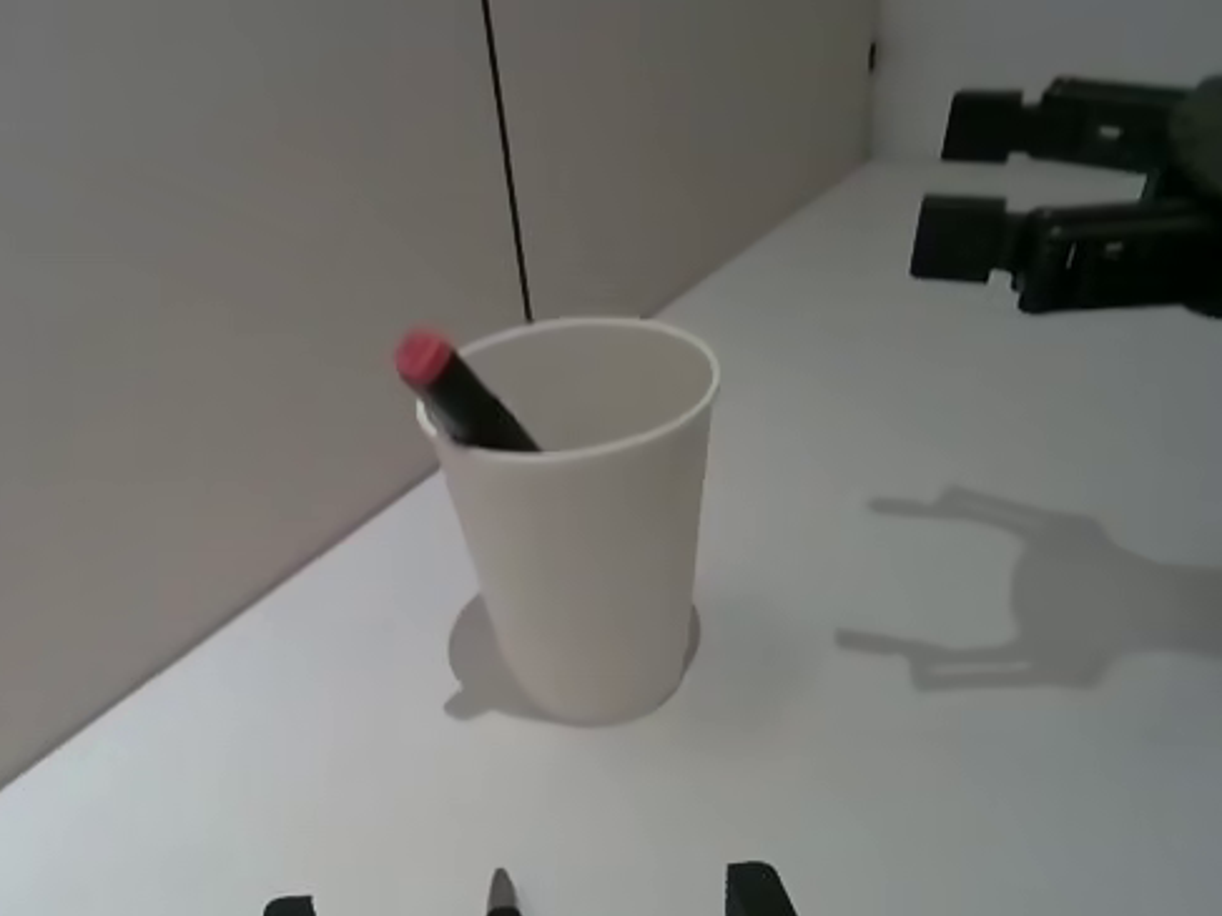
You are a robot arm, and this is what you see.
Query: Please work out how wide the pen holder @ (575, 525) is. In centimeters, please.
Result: 7.3cm
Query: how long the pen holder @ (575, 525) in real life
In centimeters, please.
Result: 12.8cm
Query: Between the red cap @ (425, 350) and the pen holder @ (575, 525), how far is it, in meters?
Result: 0.063m
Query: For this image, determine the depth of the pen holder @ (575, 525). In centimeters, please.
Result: 26.5cm
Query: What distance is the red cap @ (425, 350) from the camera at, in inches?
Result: 9.3in
